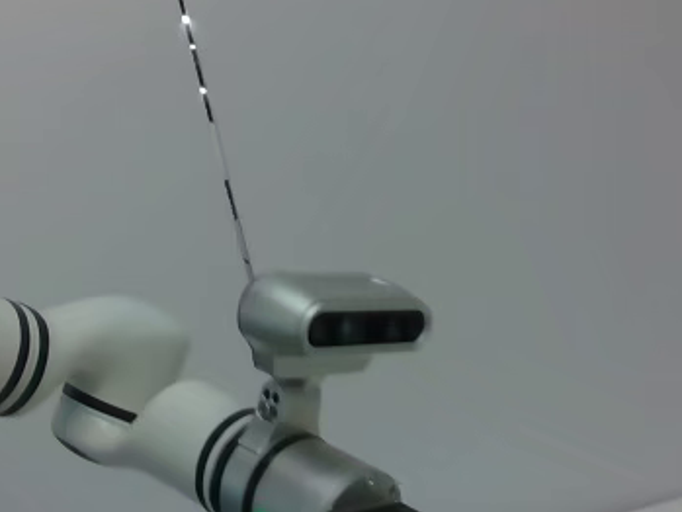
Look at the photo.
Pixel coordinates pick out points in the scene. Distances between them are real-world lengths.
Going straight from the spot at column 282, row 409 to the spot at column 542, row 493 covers 42.0 cm.
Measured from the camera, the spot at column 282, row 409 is 57.4 cm away.
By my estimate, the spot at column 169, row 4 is 87.6 cm from the camera.
